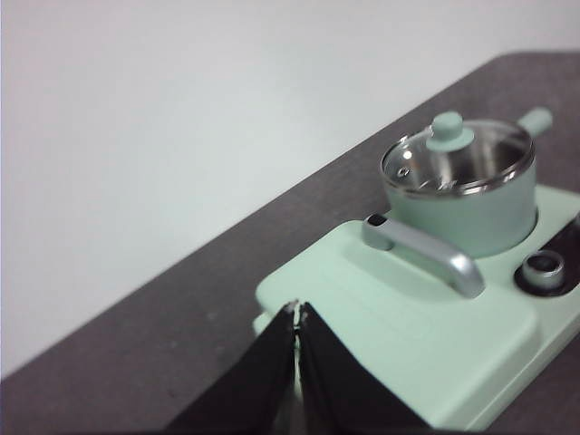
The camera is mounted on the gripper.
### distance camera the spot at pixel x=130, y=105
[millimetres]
649

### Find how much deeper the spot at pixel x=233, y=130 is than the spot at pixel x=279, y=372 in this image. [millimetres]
662

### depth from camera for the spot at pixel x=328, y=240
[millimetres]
502

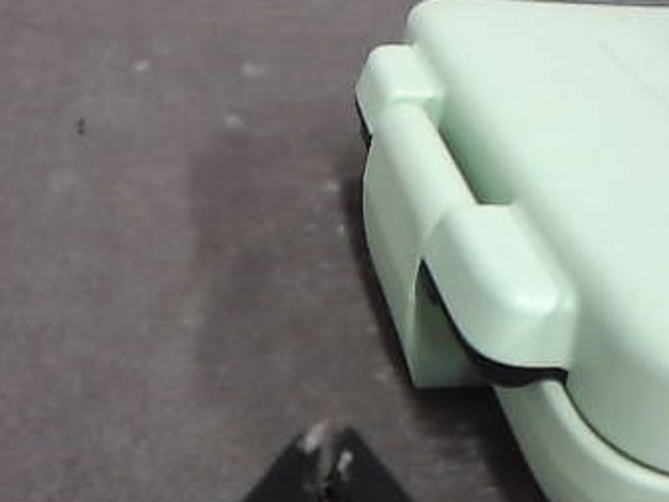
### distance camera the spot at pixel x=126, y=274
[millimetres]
346

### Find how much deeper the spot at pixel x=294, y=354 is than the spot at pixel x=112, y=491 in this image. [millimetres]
58

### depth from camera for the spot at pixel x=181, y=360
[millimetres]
309

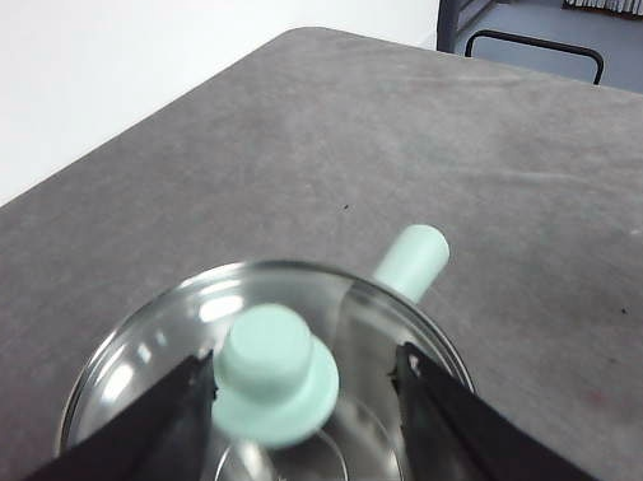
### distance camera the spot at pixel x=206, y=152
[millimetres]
622

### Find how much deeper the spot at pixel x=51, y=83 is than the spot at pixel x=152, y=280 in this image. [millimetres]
77

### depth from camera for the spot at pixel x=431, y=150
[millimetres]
619

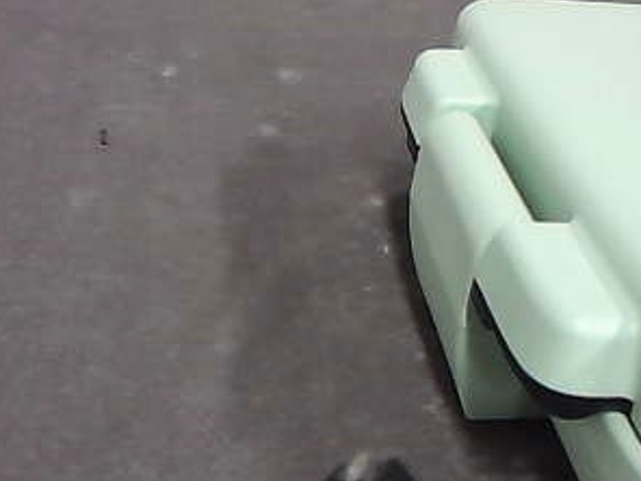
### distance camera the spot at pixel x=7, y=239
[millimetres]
374

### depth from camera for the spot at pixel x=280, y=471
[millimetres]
284

